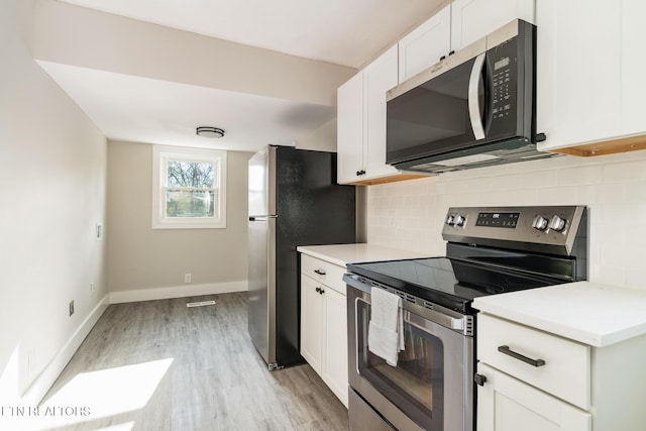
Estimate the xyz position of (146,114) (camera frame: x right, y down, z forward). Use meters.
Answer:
(-1.66, -0.95, 3.06)

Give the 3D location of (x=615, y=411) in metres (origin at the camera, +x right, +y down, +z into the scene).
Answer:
(0.72, 0.48, 0.80)

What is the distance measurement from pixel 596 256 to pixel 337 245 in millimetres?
1631

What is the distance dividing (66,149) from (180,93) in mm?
1008

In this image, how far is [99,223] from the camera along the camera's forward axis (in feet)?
12.2

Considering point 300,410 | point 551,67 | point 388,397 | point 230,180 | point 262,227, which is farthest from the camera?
point 230,180

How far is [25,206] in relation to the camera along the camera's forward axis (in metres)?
1.87

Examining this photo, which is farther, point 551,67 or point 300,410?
point 300,410

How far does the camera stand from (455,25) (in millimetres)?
1478

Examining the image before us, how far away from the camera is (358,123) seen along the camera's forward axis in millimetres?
2281

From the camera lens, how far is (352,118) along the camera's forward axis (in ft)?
7.73

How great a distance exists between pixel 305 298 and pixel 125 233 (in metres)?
3.14

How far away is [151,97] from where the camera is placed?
8.45 ft

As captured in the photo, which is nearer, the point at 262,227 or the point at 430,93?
the point at 430,93

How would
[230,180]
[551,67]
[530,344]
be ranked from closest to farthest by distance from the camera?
[530,344]
[551,67]
[230,180]

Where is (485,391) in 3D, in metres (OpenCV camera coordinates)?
(0.49, 0.53, 0.98)

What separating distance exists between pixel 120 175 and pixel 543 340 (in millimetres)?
4814

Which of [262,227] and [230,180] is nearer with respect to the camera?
[262,227]

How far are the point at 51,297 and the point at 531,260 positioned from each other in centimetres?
295

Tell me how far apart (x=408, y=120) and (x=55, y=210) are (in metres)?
2.50

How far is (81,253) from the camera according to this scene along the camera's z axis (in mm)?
2984

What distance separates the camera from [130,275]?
171 inches

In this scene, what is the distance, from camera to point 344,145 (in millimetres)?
2469
